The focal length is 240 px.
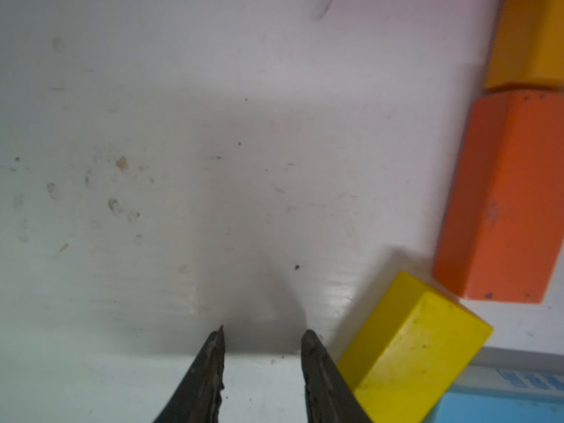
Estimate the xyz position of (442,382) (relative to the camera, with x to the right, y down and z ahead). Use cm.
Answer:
(5.8, 5.9, 9.2)

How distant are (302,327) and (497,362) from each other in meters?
0.084

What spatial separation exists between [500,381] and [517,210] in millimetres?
68

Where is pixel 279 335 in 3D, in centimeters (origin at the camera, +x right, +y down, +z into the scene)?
(-0.1, 4.7, 9.8)

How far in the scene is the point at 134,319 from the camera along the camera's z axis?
9.1cm

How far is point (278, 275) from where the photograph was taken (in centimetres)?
9.2

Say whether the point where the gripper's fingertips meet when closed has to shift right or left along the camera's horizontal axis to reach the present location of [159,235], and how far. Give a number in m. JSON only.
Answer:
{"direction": "left", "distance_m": 0.038}

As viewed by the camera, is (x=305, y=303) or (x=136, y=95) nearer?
(x=136, y=95)

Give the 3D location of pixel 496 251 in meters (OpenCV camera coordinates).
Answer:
(0.067, 0.012, 0.080)

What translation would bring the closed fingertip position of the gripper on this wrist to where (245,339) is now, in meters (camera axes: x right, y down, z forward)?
(-0.008, 0.000, 0.002)

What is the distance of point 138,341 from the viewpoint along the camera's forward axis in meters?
0.094

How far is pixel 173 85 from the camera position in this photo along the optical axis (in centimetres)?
7.3

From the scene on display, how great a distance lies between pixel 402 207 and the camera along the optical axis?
0.088 meters

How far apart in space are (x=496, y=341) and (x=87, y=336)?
0.168 meters

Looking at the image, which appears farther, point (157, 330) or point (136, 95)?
point (157, 330)

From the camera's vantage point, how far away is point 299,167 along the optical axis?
8.2 centimetres

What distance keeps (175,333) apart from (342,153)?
9.2 centimetres

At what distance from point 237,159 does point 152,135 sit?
2.9 centimetres

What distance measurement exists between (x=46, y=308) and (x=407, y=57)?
0.154 m

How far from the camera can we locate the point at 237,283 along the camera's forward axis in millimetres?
91

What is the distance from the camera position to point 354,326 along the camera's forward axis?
100mm

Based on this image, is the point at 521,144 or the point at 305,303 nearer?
the point at 521,144

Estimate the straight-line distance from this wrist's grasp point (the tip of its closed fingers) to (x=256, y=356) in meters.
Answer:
0.010

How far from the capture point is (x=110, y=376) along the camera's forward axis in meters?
0.096

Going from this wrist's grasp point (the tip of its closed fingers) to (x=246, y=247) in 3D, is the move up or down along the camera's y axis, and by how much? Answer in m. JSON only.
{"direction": "up", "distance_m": 0.037}
